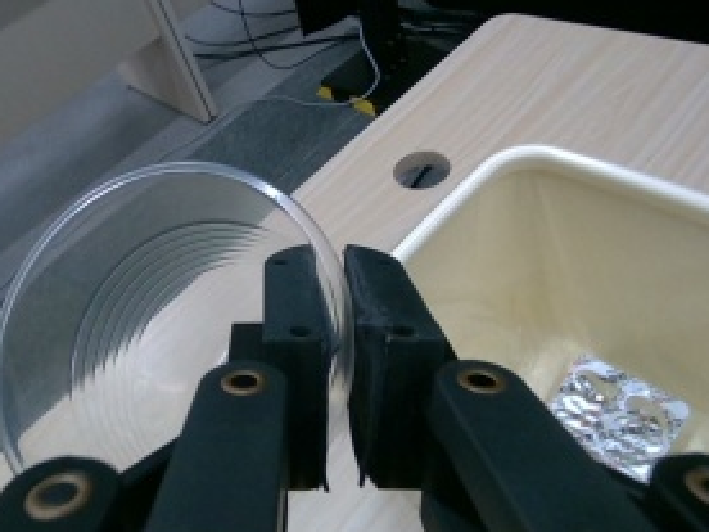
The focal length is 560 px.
Query: I'd like to know the distance between pixel column 335, row 73 and the bin at column 576, row 176. Round it.
Result: Approx. 1.55m.
Query: What is the distance between the camera and the bin at column 576, row 176? Round it.
Result: Approx. 0.27m.
Query: Which is closest to the camera between pixel column 607, row 224 and pixel column 263, row 50?
Result: Pixel column 607, row 224.
Query: what is distance of pixel column 335, row 73 to the camera
Round it.
Result: Approx. 1.71m.
Query: Along the viewing direction, how far away is pixel column 700, row 307? Round it.
Result: Approx. 0.28m.
